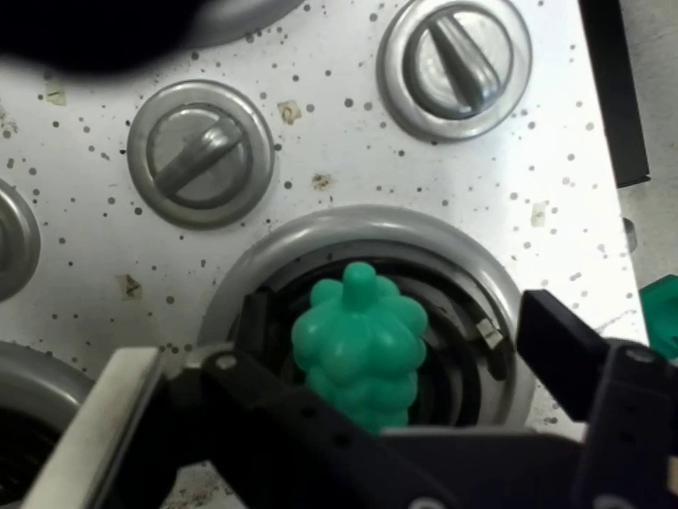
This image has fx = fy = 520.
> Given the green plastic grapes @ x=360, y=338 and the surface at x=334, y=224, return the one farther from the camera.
the surface at x=334, y=224
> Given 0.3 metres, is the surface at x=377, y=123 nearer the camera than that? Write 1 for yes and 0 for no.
1
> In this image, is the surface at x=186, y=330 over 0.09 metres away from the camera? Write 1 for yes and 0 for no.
1
